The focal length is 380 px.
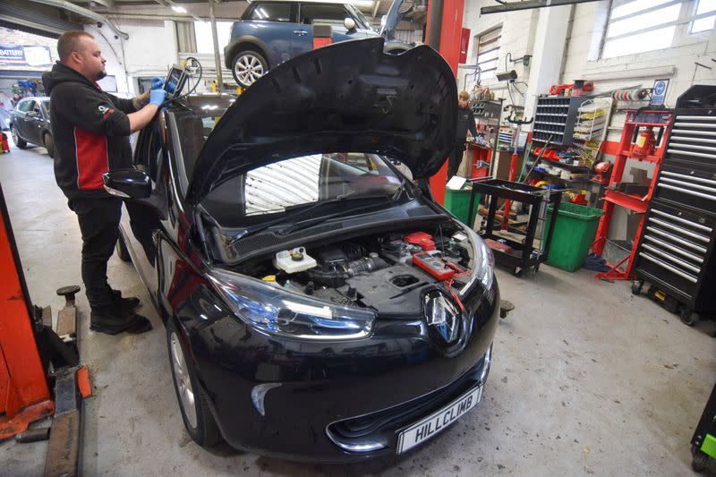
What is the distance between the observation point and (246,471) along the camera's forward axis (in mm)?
1457

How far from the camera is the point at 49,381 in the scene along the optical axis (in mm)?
1758

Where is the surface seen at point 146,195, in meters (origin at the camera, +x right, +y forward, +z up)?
(-0.99, 1.76, 0.20)

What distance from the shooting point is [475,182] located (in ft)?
11.8

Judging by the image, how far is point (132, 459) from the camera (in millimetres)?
1505

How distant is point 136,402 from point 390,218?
1502mm

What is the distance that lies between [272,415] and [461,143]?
4.06 metres

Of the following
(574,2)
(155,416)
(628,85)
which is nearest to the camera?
(155,416)

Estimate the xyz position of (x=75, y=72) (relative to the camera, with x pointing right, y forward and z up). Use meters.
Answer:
(-1.50, 2.00, 0.89)

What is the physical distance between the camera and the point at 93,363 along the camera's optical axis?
207 cm

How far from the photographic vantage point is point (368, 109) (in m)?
1.63

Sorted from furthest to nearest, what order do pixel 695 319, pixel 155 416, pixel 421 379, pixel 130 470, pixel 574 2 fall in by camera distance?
pixel 574 2
pixel 695 319
pixel 155 416
pixel 130 470
pixel 421 379

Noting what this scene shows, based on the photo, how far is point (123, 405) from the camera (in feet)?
5.84

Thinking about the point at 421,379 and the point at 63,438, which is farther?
the point at 63,438

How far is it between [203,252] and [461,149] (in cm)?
390

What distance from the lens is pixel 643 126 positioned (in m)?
3.49

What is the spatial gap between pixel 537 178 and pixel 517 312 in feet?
9.81

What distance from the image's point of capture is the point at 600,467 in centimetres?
155

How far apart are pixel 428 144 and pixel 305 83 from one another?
866 millimetres

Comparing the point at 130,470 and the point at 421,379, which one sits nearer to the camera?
the point at 421,379

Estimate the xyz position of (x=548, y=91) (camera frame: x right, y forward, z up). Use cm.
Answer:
(268, 529, 206)

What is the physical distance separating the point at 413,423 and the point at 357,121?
1.24 m

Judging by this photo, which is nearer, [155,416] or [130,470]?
[130,470]
